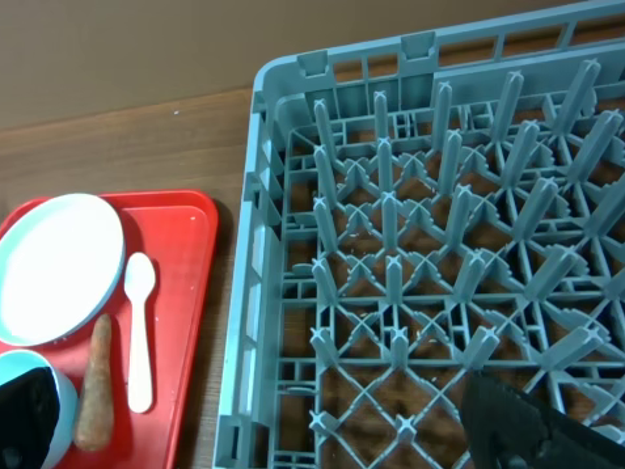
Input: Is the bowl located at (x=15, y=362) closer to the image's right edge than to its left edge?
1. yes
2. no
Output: 2
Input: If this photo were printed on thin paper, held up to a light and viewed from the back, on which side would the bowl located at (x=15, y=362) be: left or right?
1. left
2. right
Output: 2
